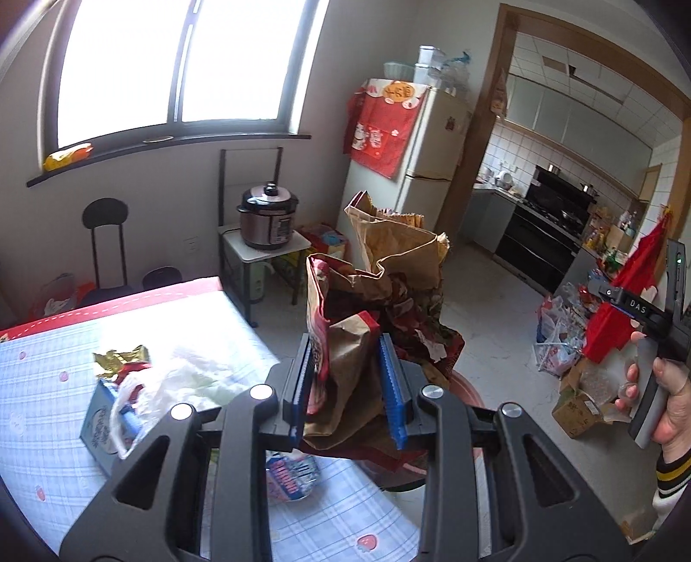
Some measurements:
**Question:** depth of point 503,257
[meters] Just the number.
**Answer:** 2.78

**Question:** how far is point 162,270 from point 316,96 in real life
[meters] Just the number.
**Answer:** 1.30

**Question:** Point 532,288 to point 221,165, how far, in meters? Just the number.
**Answer:** 3.21

**Question:** So how far away from us is point 501,354 in this picture, in meters? Just the number.
**Answer:** 1.60

